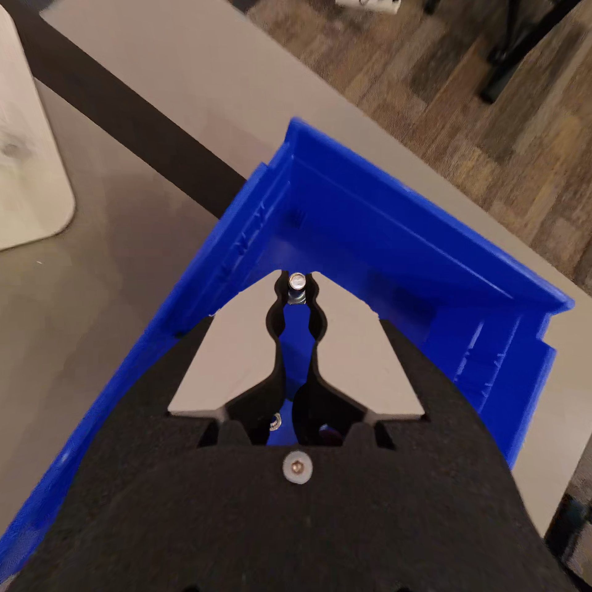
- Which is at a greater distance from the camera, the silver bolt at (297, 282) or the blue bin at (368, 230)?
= blue bin
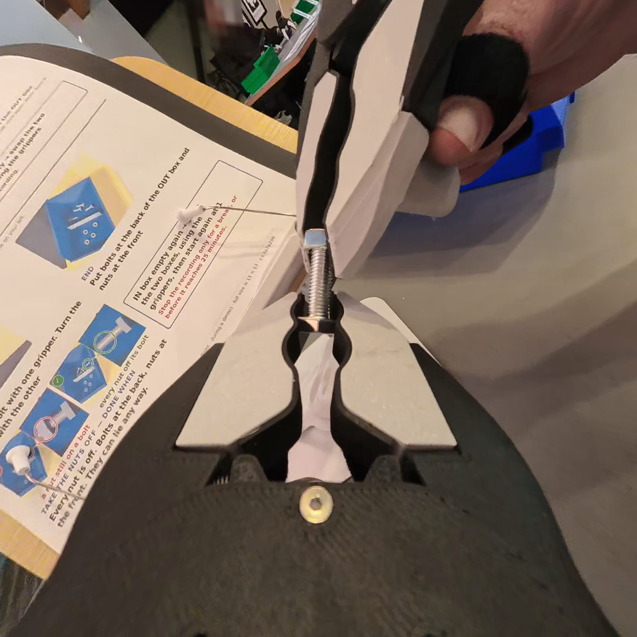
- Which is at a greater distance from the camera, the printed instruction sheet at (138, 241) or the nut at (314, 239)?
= printed instruction sheet
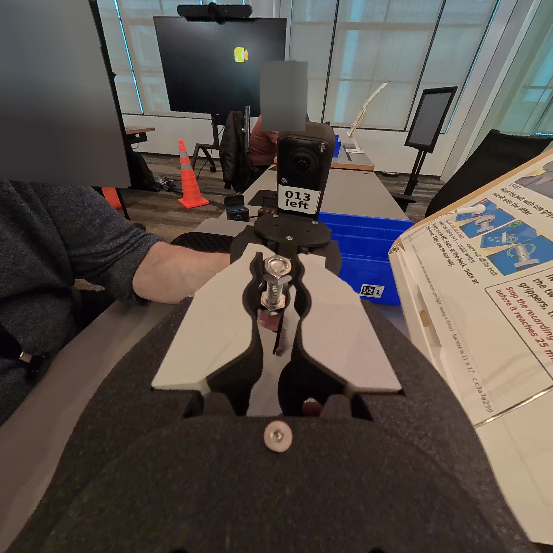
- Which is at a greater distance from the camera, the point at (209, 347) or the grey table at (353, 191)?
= grey table at (353, 191)
